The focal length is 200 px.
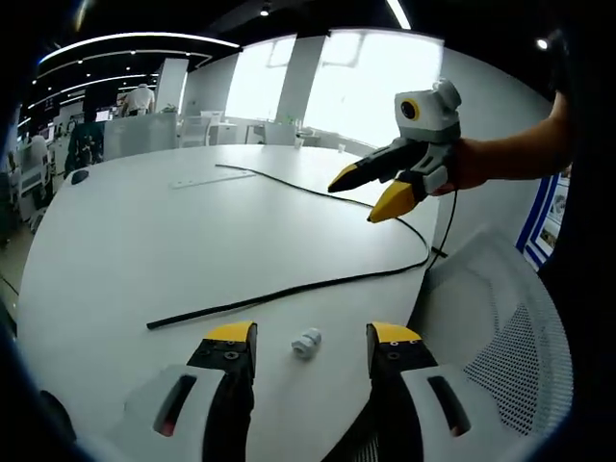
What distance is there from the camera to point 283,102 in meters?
3.158

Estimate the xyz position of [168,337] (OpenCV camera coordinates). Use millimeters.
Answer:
(-146, 106, 151)

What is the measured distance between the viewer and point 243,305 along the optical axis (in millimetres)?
218

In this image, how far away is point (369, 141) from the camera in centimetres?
257.6

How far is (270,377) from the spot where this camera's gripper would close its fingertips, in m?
0.094

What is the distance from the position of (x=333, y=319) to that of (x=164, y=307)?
20.4 cm

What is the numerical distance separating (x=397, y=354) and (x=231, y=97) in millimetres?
5491

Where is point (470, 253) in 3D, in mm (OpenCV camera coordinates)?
(285, 35, 285)

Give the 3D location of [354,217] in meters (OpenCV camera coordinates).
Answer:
(0.113, -0.044, 0.526)

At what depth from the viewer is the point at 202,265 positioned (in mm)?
255

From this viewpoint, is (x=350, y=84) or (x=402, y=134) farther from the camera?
(x=350, y=84)

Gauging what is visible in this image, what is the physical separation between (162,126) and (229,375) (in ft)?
3.902

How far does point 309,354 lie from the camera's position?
185 millimetres

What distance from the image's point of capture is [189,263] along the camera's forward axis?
25.0 cm

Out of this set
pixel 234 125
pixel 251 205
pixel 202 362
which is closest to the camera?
pixel 202 362

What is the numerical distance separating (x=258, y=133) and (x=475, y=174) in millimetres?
3636

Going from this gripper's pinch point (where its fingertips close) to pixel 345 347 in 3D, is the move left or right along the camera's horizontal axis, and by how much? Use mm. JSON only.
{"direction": "right", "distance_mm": 34}

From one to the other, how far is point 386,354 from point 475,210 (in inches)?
99.80

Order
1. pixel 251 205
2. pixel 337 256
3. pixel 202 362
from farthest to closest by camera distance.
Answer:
pixel 251 205, pixel 337 256, pixel 202 362

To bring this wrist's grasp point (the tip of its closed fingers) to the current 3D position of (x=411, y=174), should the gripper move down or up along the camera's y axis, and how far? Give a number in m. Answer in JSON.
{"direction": "up", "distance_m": 0.116}

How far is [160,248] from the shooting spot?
0.252 meters

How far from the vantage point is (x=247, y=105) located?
367.0cm

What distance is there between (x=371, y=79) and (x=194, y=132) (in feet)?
8.927

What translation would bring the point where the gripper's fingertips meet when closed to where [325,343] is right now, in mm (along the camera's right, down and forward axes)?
(12, 62, 87)

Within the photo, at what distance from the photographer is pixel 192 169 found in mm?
590

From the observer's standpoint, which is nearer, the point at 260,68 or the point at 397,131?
the point at 397,131

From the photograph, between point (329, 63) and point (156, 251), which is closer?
point (156, 251)
